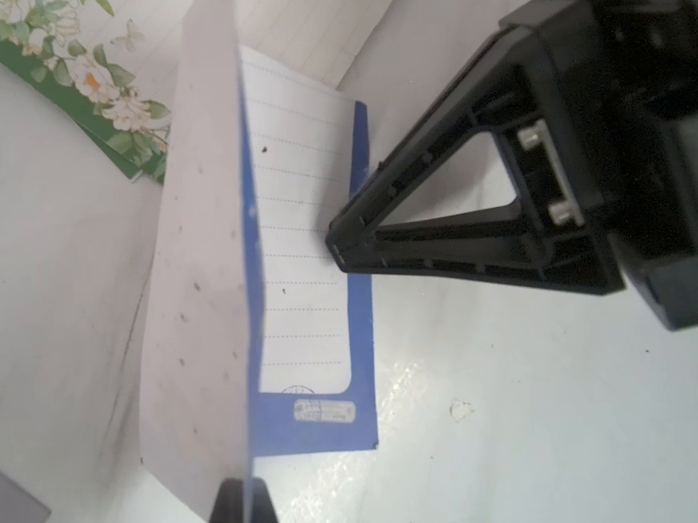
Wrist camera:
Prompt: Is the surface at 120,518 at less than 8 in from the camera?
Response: Yep

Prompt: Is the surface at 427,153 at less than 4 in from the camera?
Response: Nope

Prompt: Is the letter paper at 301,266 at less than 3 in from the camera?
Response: Nope

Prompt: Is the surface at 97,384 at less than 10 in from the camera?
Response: Yep

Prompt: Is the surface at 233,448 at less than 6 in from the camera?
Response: Yep

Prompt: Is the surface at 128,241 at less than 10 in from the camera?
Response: Yep

